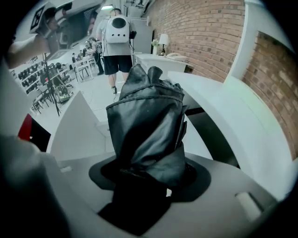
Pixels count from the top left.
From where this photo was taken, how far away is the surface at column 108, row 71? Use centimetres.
101.7 cm.
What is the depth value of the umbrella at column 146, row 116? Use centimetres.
6.6 cm or so.
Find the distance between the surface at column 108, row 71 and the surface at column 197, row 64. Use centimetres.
approx 136.5 cm
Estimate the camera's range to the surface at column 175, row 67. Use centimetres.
Maybe 65.9 cm.
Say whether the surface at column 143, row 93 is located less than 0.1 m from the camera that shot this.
yes
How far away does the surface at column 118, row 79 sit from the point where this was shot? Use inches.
About 71.4 in from the camera.
